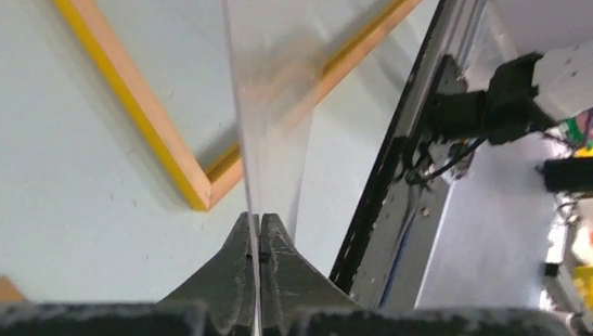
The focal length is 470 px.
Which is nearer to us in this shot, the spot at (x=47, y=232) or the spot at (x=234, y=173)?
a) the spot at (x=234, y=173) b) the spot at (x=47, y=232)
b) the spot at (x=47, y=232)
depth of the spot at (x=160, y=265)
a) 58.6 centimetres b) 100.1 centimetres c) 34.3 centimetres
c) 34.3 centimetres
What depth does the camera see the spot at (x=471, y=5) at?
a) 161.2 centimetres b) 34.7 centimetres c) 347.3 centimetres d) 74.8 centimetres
d) 74.8 centimetres
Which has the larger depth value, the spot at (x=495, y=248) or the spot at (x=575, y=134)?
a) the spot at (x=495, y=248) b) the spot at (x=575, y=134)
b) the spot at (x=575, y=134)
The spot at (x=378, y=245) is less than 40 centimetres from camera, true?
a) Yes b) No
b) No
